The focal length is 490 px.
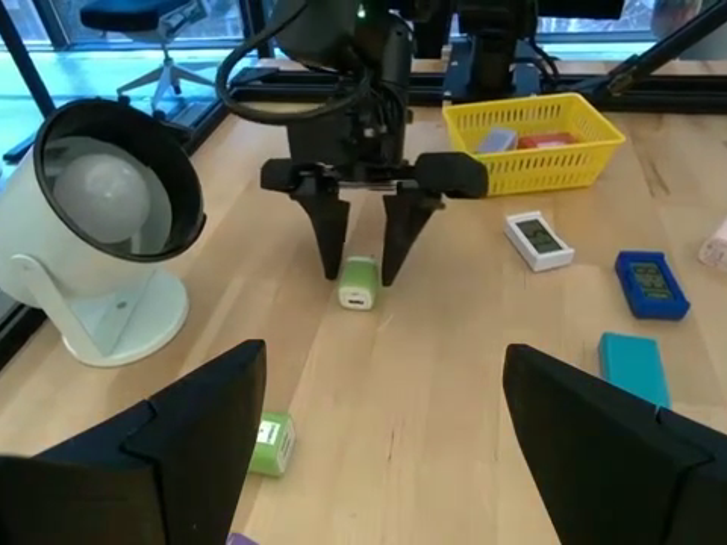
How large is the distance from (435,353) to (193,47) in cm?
361.0

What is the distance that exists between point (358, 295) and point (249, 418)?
299mm

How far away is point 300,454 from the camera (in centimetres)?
31.1

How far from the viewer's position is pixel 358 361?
36.6cm

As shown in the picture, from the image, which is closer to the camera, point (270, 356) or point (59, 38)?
point (270, 356)

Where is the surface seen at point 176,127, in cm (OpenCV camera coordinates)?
(-23.6, -18.2, 60.5)

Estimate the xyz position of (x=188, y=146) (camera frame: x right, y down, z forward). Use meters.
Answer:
(-0.221, -0.159, 0.607)

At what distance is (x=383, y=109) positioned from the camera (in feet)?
1.19

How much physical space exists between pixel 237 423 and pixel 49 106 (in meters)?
3.32

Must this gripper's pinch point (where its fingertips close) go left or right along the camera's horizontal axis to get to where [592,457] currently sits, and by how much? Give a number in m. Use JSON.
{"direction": "right", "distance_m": 0.031}

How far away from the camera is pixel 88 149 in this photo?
312 mm

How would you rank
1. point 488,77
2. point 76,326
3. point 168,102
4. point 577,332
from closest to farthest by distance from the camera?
point 76,326
point 577,332
point 488,77
point 168,102

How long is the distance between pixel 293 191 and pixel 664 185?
0.38 m

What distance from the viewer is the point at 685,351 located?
1.180ft

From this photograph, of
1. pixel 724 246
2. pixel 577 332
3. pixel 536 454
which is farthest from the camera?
pixel 724 246

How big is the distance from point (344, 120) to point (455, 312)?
0.567ft

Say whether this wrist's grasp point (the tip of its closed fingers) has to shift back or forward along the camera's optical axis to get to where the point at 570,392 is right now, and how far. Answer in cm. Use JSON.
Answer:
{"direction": "back", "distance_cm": 2.7}

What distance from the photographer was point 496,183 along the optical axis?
495mm

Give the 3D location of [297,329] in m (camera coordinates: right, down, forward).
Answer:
(-0.053, 0.046, 0.391)

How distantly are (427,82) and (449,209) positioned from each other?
293 millimetres

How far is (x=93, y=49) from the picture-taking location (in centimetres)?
358.3

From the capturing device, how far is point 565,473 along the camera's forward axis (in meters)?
0.08

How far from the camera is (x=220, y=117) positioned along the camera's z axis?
2.247ft

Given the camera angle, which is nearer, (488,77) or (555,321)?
(555,321)

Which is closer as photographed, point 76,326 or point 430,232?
point 76,326

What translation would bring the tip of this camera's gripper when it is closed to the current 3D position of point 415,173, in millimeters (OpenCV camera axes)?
(32, -91, 244)

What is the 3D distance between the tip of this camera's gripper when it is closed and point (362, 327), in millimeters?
281
